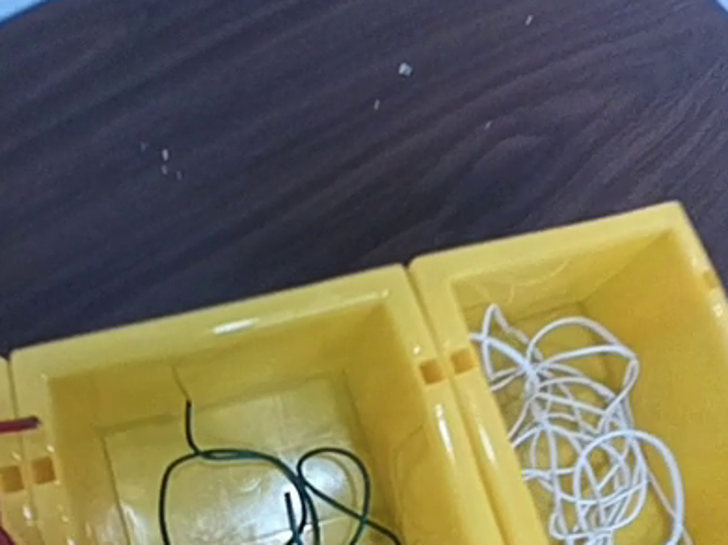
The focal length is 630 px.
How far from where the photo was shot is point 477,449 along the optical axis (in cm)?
17.5

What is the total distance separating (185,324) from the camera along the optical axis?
0.551 ft

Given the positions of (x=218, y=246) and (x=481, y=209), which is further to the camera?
(x=481, y=209)

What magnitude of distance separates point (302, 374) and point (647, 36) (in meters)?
0.348

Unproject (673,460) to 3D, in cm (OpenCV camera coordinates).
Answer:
(13.5, 8.1, 24.3)

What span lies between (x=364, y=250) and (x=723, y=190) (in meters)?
0.238

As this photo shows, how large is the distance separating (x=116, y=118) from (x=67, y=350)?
16.0 centimetres

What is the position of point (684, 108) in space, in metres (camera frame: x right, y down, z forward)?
(0.212, -0.108, 0.369)

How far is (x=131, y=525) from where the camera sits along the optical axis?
20.7 centimetres

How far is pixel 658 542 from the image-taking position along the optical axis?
0.794 ft

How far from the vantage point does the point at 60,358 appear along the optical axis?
0.525 feet

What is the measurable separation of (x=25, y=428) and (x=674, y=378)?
24.3 centimetres

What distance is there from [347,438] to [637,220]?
139 mm

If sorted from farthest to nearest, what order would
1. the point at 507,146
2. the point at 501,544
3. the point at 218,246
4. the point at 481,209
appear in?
the point at 507,146 > the point at 481,209 > the point at 218,246 > the point at 501,544

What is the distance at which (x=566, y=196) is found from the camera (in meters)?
0.315

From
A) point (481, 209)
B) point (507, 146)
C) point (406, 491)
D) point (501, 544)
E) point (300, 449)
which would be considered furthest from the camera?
point (507, 146)

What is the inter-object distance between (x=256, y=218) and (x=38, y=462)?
0.150m

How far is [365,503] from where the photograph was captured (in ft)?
0.749

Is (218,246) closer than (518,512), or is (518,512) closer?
(518,512)

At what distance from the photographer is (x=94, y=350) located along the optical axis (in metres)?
0.162

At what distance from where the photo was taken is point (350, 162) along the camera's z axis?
29.7 centimetres

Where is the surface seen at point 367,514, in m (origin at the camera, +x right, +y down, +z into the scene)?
(0.002, 0.092, 0.227)

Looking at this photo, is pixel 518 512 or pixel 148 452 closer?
pixel 518 512
